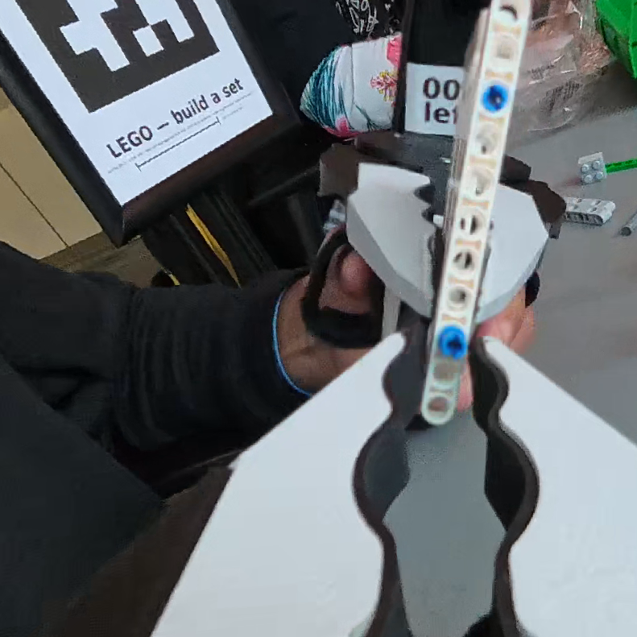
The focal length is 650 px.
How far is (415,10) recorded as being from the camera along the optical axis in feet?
0.86

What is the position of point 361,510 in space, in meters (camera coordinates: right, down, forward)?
(0.006, 0.026, 0.086)

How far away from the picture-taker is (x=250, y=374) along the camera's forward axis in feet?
1.29

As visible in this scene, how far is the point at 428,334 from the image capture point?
14.3 cm

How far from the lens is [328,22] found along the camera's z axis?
3.726 feet

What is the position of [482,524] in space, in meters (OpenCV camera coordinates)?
(0.065, 0.081, 0.239)

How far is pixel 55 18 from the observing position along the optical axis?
57.0cm

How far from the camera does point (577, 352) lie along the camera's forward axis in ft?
0.97

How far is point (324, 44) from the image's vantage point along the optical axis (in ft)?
3.64

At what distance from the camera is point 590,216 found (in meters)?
0.39

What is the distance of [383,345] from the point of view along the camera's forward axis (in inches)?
4.93
